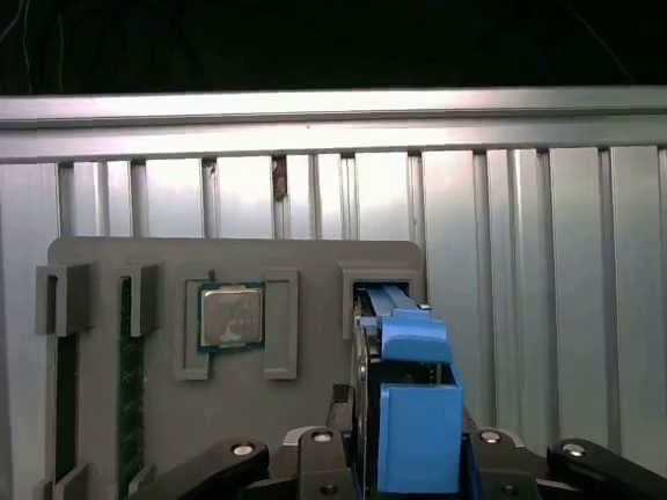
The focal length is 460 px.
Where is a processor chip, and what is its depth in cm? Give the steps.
Location: (229, 308)
Edges: (230, 349), (231, 284)
Size in pixels = √((231 - 230)² + (349 - 284)²) = 65 px
Actual size ≈ 3.5 cm
Depth = focal length × actual size / size in pixels = 460 × 3.5 / 65 = 24.8 cm
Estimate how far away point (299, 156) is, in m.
0.27
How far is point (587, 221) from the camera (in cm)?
28.6
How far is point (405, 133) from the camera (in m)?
0.28
